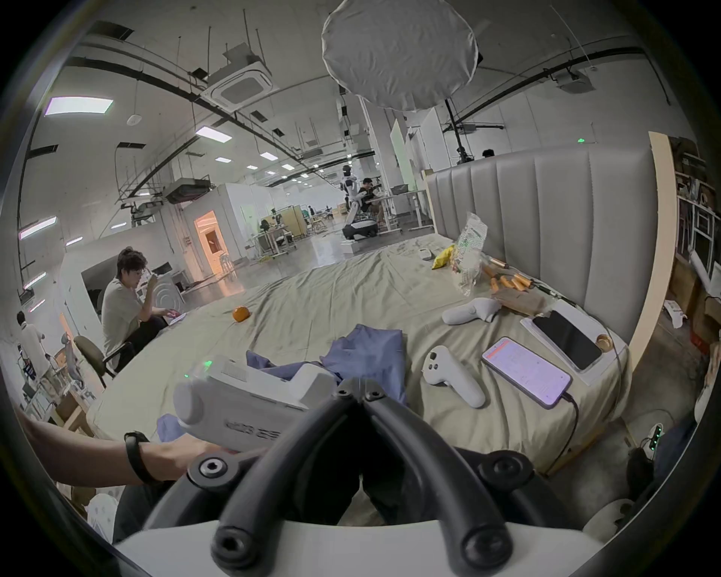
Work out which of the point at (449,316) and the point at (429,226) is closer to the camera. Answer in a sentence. Between the point at (429,226) and the point at (449,316), the nearer to the camera turns out to be the point at (449,316).
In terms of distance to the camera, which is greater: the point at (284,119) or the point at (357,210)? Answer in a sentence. For the point at (284,119) versus the point at (357,210), the deeper object is the point at (284,119).
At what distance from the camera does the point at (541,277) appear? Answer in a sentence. From where the picture was taken, the point at (541,277) is about 0.44 m away.
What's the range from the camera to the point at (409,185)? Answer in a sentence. The depth of the point at (409,185) is 3.66 m.
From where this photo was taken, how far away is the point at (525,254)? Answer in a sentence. The range from the camera to the point at (525,254) is 0.49 m.
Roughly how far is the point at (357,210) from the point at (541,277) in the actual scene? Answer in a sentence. The estimated distance from the point at (541,277) to the point at (357,210) is 4.03 m.
